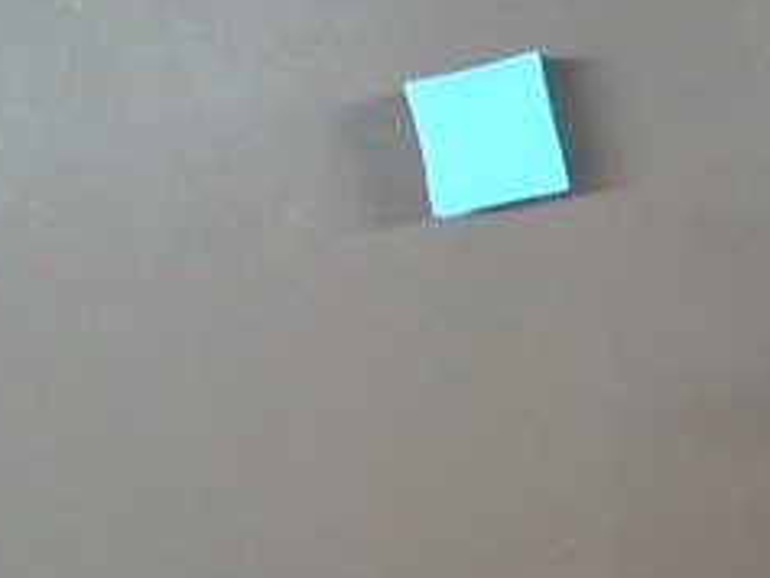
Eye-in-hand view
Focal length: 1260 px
the light blue block breadth (inches):
2.2
camera-to-light blue block distance (inches):
21.0
